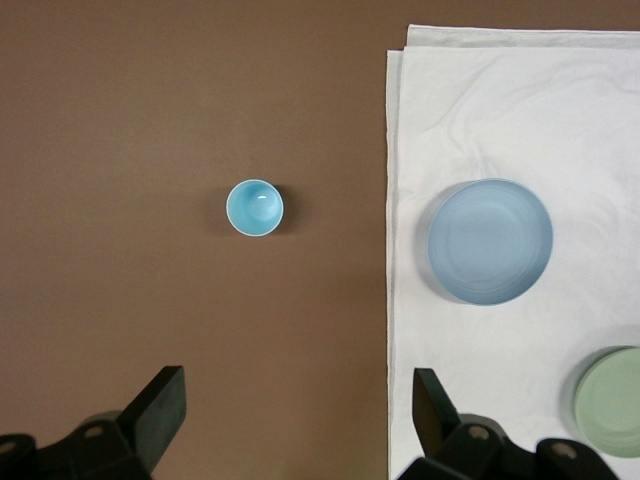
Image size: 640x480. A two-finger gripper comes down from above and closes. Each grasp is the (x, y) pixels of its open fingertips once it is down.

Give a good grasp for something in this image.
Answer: [[446, 295], [477, 248]]

